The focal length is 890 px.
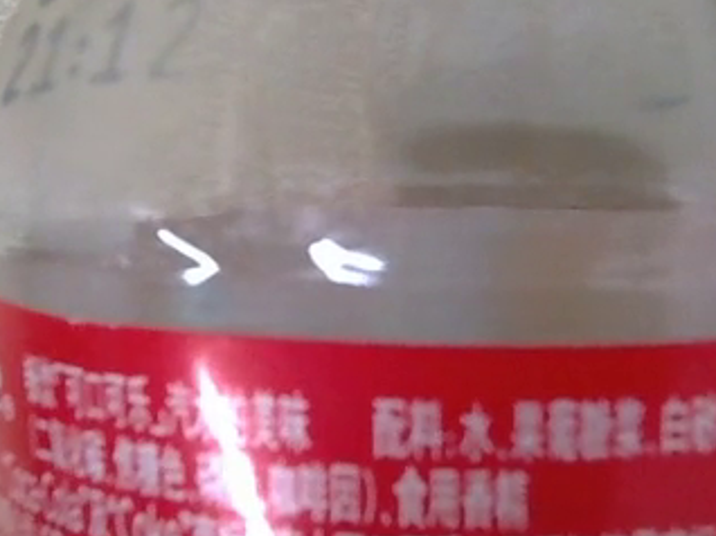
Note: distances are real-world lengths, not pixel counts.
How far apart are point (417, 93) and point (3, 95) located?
0.05 meters

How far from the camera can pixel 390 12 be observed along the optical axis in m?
0.09

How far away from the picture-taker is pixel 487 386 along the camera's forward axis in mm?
45

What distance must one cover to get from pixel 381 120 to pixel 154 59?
0.02 m

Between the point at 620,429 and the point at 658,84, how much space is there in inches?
1.75

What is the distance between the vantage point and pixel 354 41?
8.6cm

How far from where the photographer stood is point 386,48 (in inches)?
3.35

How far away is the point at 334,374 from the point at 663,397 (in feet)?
0.06

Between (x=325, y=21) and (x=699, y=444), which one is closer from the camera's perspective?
(x=699, y=444)

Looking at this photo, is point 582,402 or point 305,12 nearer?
point 582,402

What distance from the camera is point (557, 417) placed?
45 mm

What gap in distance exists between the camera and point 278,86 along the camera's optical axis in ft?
0.29

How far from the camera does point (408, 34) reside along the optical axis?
8.5 centimetres

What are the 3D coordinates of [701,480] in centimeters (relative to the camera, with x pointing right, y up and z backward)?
(1.8, -1.1, -4.5)

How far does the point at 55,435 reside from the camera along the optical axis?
0.176 ft

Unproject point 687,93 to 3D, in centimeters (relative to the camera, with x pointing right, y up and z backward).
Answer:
(3.0, 1.6, -7.8)

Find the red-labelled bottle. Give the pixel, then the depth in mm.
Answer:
(480, 492), 45 mm

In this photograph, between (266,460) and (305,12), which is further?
(305,12)
